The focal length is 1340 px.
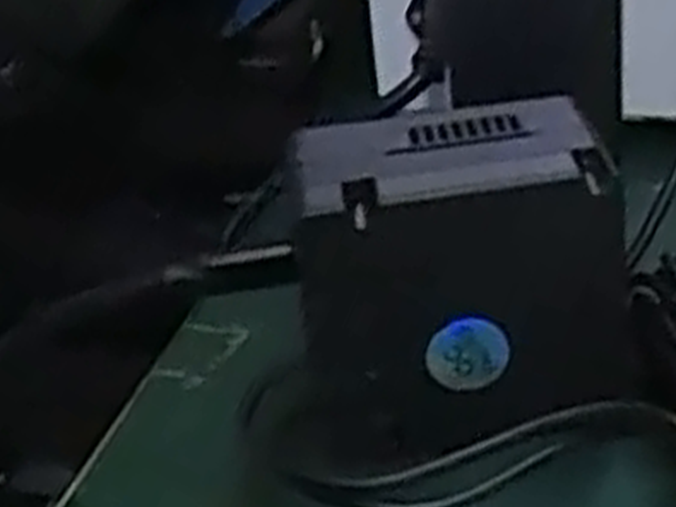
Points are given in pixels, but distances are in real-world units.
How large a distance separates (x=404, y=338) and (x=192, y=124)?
0.187 metres

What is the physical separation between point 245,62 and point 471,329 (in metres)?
0.214

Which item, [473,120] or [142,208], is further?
[142,208]

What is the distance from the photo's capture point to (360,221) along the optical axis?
30.3 centimetres

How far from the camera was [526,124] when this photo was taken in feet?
1.050

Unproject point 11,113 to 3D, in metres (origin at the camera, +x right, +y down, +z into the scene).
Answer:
(-0.111, -0.048, 0.473)

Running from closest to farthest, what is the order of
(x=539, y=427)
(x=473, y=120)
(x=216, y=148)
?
(x=539, y=427) → (x=473, y=120) → (x=216, y=148)

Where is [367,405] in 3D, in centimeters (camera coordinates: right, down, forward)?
(0.7, 3.6, 32.1)

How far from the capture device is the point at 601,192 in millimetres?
304

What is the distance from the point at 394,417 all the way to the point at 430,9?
165mm

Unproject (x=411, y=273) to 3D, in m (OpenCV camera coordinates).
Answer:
(0.017, 0.005, 0.309)

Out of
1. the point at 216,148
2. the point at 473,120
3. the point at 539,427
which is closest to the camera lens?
the point at 539,427

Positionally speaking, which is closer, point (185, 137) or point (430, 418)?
point (430, 418)

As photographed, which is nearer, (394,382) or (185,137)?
(394,382)

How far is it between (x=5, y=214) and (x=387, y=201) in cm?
21.6

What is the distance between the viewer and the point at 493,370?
31.9cm

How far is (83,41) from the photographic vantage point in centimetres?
46.8

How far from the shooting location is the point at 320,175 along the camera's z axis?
1.020 ft

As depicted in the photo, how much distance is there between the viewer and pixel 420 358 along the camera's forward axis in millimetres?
318

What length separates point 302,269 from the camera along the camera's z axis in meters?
0.318

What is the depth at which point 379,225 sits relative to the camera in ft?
0.995

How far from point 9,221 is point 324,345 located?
190mm

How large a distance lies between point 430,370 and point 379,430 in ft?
0.063
